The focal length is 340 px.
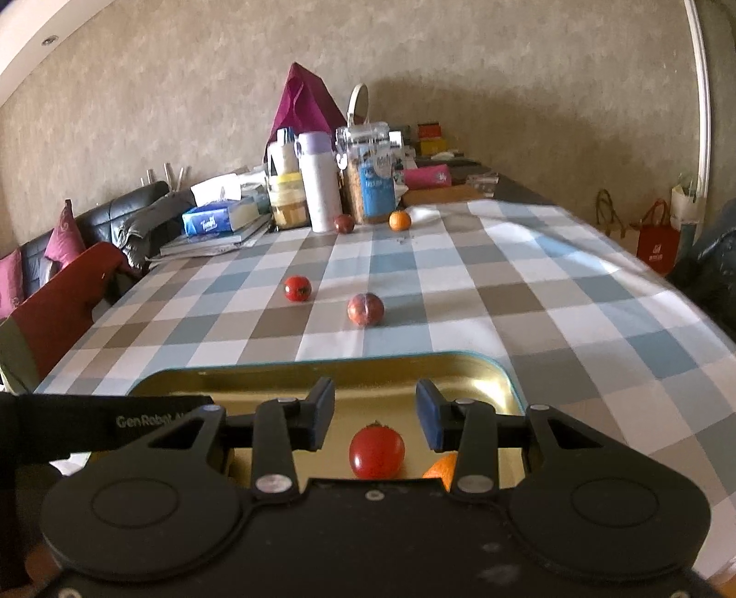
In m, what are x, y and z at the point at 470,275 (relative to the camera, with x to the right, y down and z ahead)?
(0.117, -0.032, 0.421)

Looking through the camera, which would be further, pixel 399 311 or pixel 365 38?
pixel 365 38

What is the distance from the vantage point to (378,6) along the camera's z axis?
1.231 meters

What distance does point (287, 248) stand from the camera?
0.597 metres

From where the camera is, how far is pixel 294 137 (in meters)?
0.732

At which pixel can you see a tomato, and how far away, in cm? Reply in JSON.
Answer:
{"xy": [377, 451], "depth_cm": 18.8}

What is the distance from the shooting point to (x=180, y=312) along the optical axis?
43.5 cm

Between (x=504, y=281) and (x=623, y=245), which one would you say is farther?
(x=623, y=245)

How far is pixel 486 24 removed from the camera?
1245mm

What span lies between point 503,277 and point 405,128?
1.374 meters

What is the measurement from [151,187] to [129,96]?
66.8 cm

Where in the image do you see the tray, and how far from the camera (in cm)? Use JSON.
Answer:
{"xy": [488, 377], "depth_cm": 23.8}

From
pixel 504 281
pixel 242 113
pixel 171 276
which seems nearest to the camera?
pixel 504 281

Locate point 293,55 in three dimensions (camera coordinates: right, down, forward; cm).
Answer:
(-41.9, -123.2, 136.8)

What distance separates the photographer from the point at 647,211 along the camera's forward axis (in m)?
1.581

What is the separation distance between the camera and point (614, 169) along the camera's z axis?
1553mm

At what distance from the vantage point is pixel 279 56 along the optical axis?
136.8 centimetres

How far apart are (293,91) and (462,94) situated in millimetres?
963

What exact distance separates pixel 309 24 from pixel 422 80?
2.145 feet
